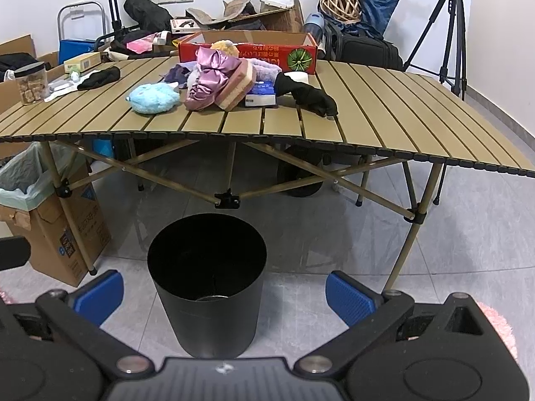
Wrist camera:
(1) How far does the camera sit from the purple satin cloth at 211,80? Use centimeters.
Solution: 46.2 cm.
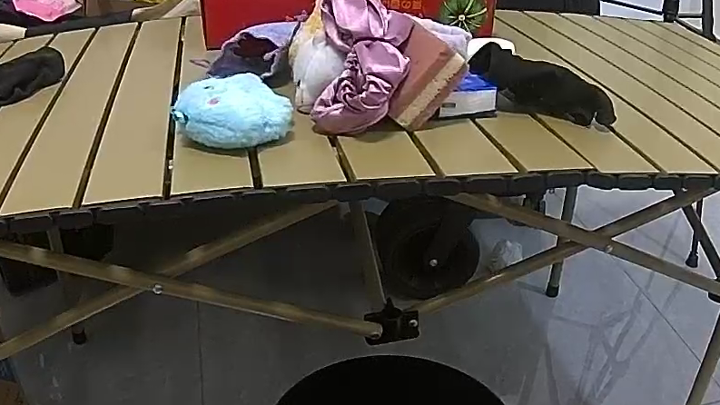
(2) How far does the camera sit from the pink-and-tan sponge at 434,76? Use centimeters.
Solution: 48.1 cm.
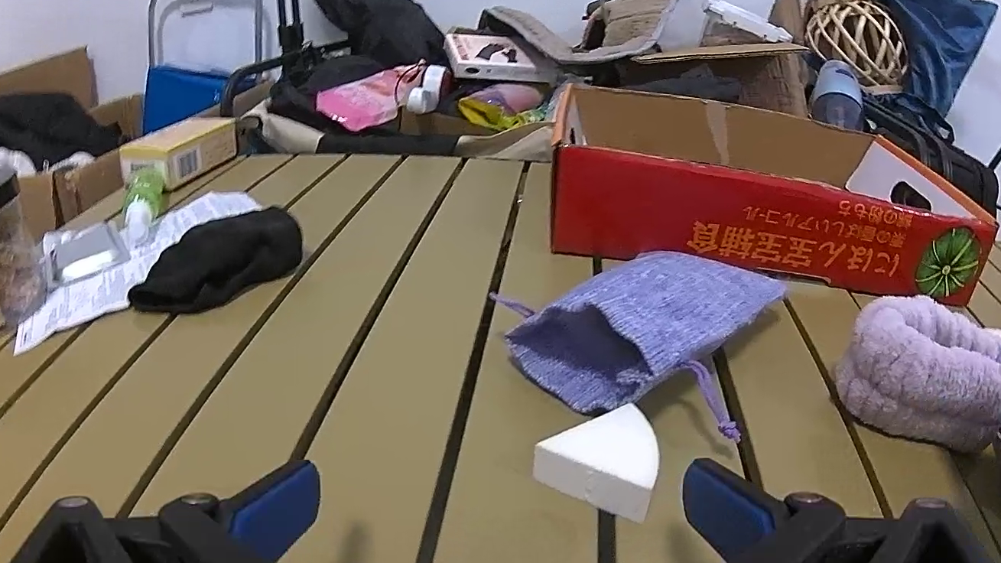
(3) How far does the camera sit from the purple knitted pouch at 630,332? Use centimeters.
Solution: 20.9 cm.
